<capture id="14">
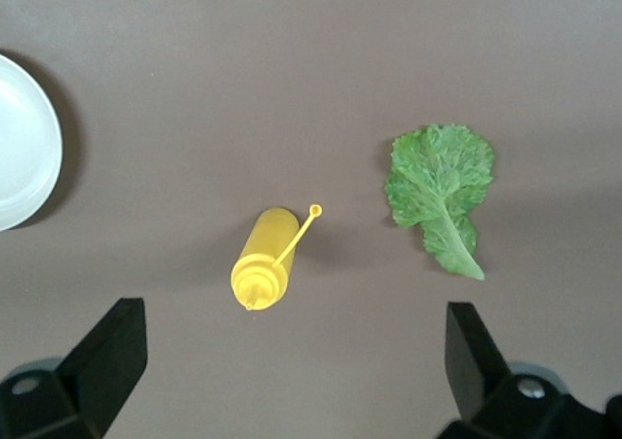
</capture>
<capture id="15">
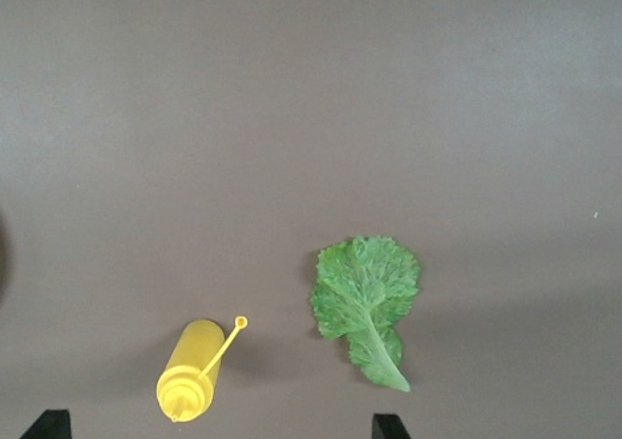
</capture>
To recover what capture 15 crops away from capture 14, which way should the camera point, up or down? down
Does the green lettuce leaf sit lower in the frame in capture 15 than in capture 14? yes
